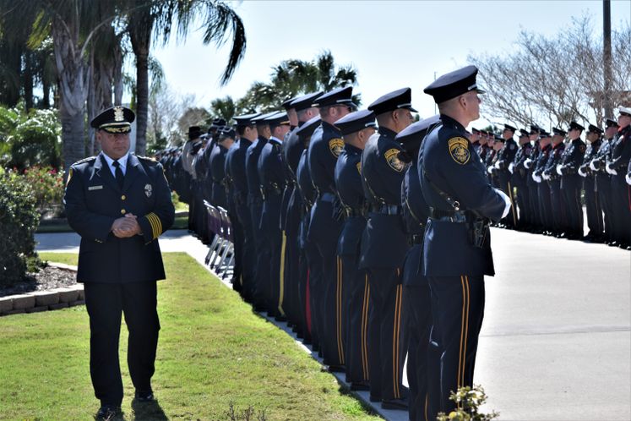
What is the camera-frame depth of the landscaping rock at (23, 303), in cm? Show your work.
Edges: (12, 302), (35, 301)
True size across the view: about 23.6 cm
Apparent size = sqrt((35 - 12)^2 + (302 - 301)^2) = 23 px
Focal length: about 1020 px
Depth = focal length * true size / apparent size = 1020 * 23.6 / 23 = 1046.6 cm
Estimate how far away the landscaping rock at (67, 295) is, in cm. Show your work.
Edges: (58, 295), (79, 295)
True size across the view: about 22.3 cm
Apparent size = 79 - 58 = 21 px
Depth = focal length * true size / apparent size = 1020 * 22.3 / 21 = 1083.1 cm
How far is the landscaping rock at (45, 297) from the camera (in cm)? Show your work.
Edges: (34, 299), (59, 298)
True size across the view: about 26.3 cm
Apparent size = sqrt((59 - 34)^2 + (299 - 298)^2) = 25 px
Depth = focal length * true size / apparent size = 1020 * 26.3 / 25 = 1073.0 cm
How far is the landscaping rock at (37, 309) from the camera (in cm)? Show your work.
Edges: (26, 311), (48, 308)
True size across the view: about 24.0 cm
Apparent size = sqrt((48 - 26)^2 + (311 - 308)^2) = 22 px
Depth = focal length * true size / apparent size = 1020 * 24.0 / 22 = 1112.7 cm
